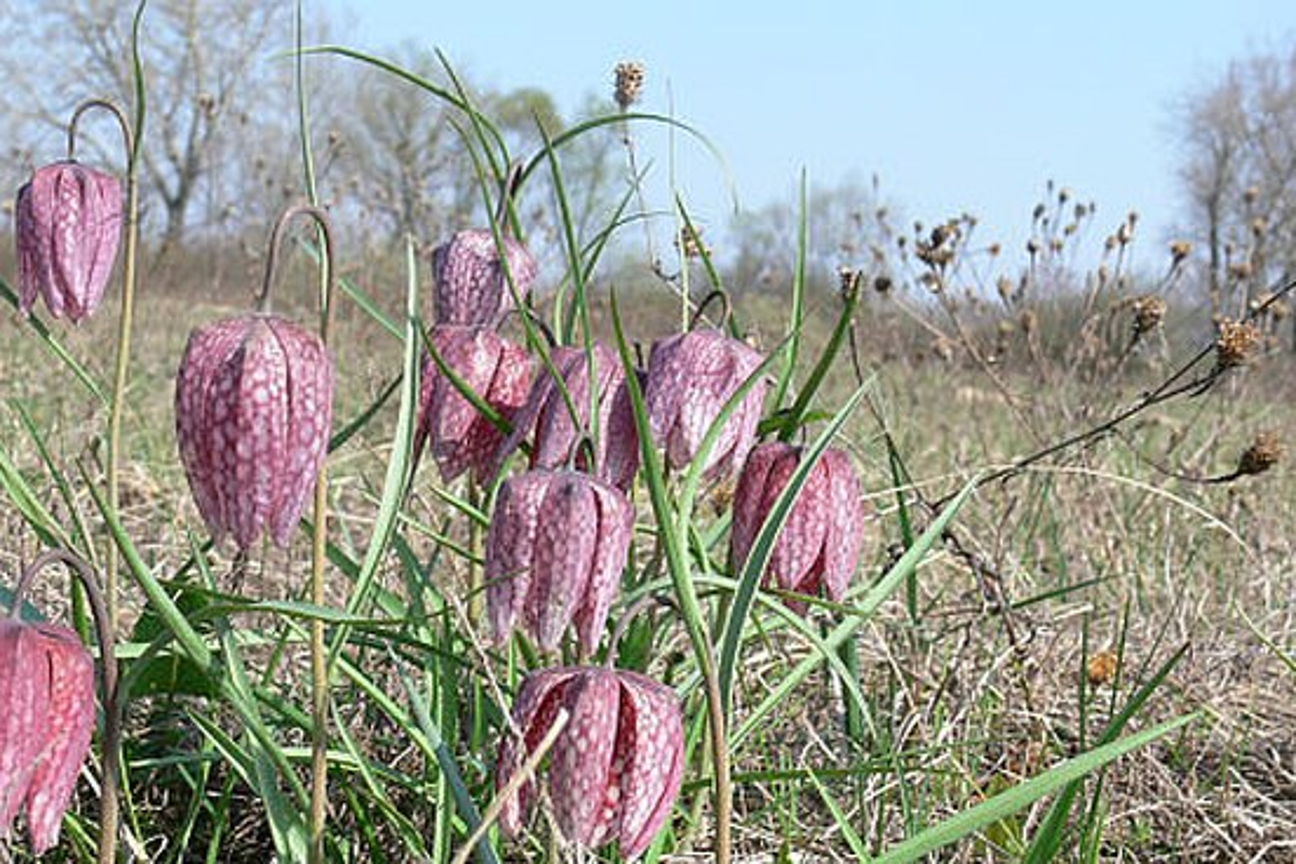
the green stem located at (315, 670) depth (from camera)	44 cm
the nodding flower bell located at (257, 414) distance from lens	43 cm
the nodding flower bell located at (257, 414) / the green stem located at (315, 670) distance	4 cm
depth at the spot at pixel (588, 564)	45 cm
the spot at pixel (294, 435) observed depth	43 cm
